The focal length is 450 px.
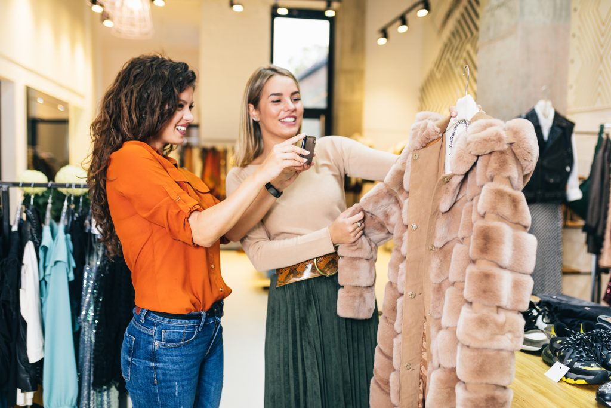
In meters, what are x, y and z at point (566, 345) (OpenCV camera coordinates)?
(1.00, 0.54, 1.70)

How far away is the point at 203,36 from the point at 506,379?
25.0 feet

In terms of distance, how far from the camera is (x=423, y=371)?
4.60 feet

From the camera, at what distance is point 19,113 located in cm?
462

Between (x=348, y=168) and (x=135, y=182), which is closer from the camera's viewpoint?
(x=135, y=182)

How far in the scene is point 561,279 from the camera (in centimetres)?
375

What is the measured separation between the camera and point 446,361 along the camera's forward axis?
1.20m

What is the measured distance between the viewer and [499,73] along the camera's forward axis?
3.81 metres

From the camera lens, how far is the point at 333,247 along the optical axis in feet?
5.23

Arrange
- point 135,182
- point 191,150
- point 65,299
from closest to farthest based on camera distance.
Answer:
point 135,182
point 65,299
point 191,150

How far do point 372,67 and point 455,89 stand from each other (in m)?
1.56

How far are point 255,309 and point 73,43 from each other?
216 inches

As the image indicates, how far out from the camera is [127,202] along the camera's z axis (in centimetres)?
133

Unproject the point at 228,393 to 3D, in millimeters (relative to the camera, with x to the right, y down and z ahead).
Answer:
(-532, 1316, 3090)

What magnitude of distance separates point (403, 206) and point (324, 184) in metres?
0.37

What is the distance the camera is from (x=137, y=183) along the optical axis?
1.27 metres

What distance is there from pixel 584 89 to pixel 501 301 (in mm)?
5968

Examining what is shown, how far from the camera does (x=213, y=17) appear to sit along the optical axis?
7.62m

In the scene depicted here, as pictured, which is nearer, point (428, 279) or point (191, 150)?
point (428, 279)

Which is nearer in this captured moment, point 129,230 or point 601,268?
point 129,230

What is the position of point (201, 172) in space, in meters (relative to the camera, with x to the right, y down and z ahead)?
(-1.71, -0.51, 7.32)

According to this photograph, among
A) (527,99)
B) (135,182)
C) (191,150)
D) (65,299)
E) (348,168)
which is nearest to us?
(135,182)

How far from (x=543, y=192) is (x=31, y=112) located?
5.36 meters
